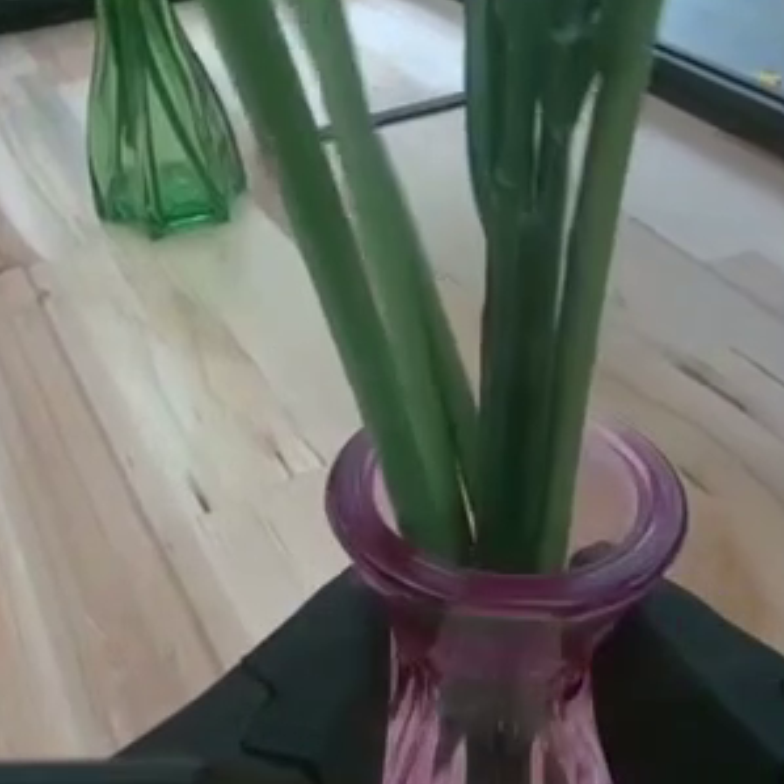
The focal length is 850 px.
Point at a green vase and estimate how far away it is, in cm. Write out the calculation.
Pixel: (169, 174)
Edge pixels: (91, 110), (211, 82)
Apparent size = sqrt((211 - 91)**2 + (110 - 82)**2) = 123 px
Physical size ~ 4.9 cm
Distance = focal length * physical size / apparent size = 850 * 4.9 / 123 = 33.9 cm
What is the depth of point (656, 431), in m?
0.265
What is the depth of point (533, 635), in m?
0.088
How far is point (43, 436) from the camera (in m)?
0.267
